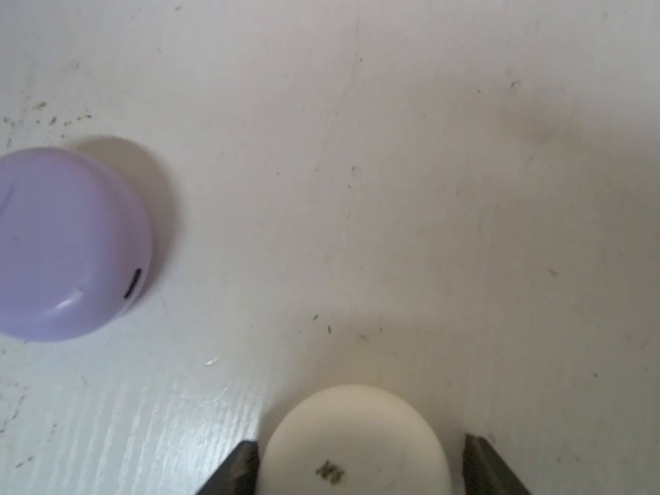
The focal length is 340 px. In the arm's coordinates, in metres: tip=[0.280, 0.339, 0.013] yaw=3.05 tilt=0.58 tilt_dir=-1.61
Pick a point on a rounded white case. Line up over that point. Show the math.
Rounded white case: pixel (353, 486)
Spot straight below the gripper: (359, 461)
Gap right in the image ≈ 0.000 m
Gap up in the image ≈ 0.001 m
Image right, in the arm's axes = (cos(yaw), sin(yaw)) = (cos(3.05), sin(3.05)) = (-0.996, 0.091)
Image up, in the arm's axes = (-sin(yaw), cos(yaw)) = (-0.091, -0.996)
Move = gap right × image right + gap up × image up = 0.000 × (-0.996, 0.091) + 0.001 × (-0.091, -0.996) = (0.000, -0.001) m
Target = tip + move = (0.280, 0.339) + (0.000, -0.001) = (0.280, 0.338) m
Length of the move = √(0.000² + (-0.001)²) = 0.001 m
Lined up before the move (within 0.02 m)? 0.001 < 0.02, so yes
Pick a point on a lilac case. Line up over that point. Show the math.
Lilac case: pixel (47, 242)
Spot straight below the gripper: (359, 461)
Gap right in the image ≈ -0.078 m
Gap up in the image ≈ 0.054 m
Image right, in the arm's axes = (cos(yaw), sin(yaw)) = (cos(3.05), sin(3.05)) = (-0.996, 0.091)
Image up, in the arm's axes = (-sin(yaw), cos(yaw)) = (-0.091, -0.996)
Move = gap right × image right + gap up × image up = -0.078 × (-0.996, 0.091) + 0.054 × (-0.091, -0.996) = (0.073, -0.061) m
Target = tip + move = (0.280, 0.339) + (0.073, -0.061) = (0.353, 0.278) m
Length of the move = √(0.073² + (-0.061)²) = 0.095 m
Lined up before the move (within 0.02 m)? 0.095 ≥ 0.02, so no
